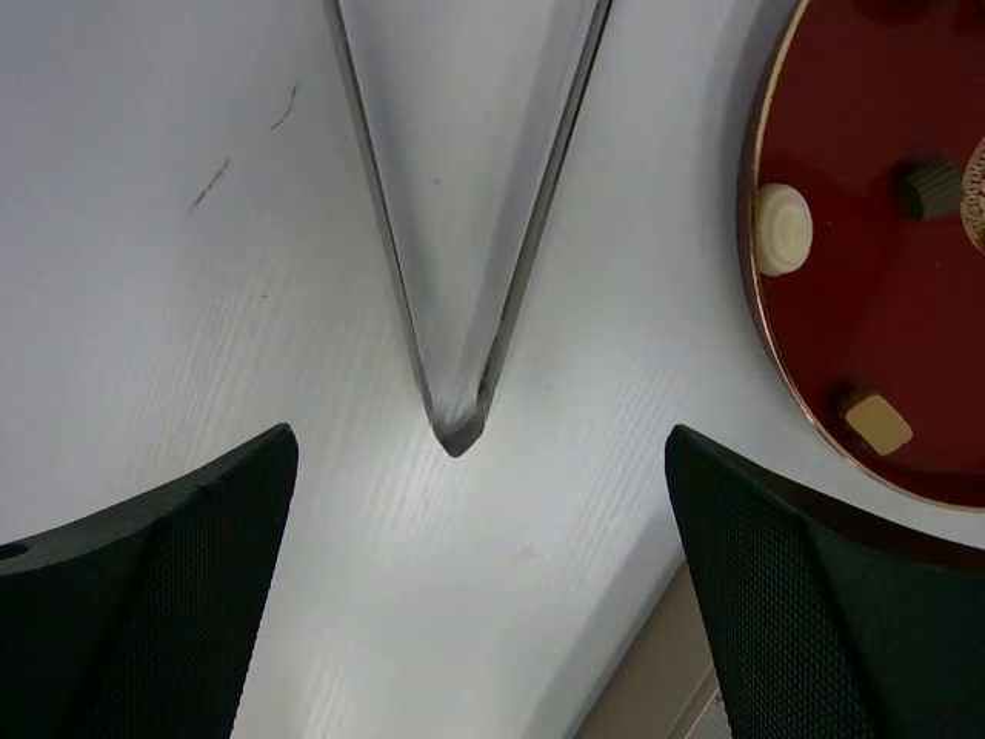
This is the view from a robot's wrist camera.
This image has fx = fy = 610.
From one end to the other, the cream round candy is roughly 3.7 cm.
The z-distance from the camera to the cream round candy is 25.0 cm.
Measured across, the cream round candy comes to 2.4 cm.
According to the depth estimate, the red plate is 25.6 cm from the camera.
